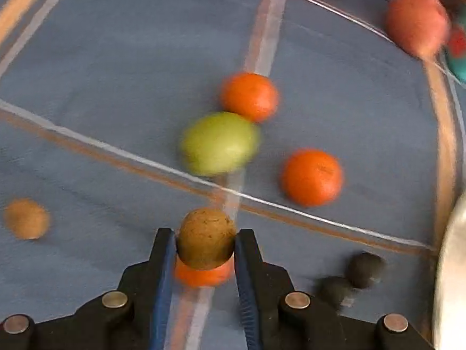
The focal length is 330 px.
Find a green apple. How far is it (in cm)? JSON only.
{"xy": [220, 143], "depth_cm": 19.4}
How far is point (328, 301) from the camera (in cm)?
18.4
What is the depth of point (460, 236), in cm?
23.0
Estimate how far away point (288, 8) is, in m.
0.291
